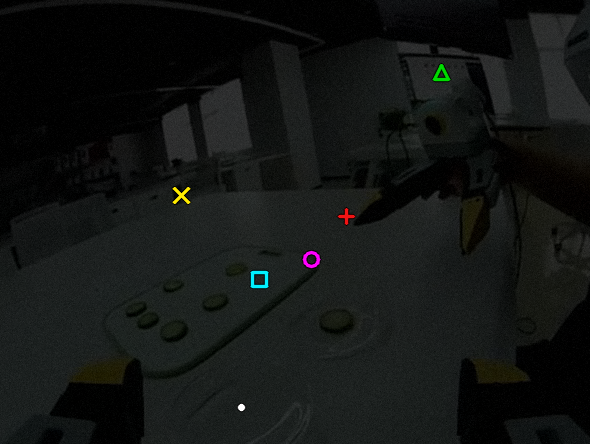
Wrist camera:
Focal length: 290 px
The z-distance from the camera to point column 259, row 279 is 39 cm.
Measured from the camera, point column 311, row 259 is 43 cm away.
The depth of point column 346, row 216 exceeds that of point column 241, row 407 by 43 cm.
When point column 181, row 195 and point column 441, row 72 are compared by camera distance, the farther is point column 181, row 195.
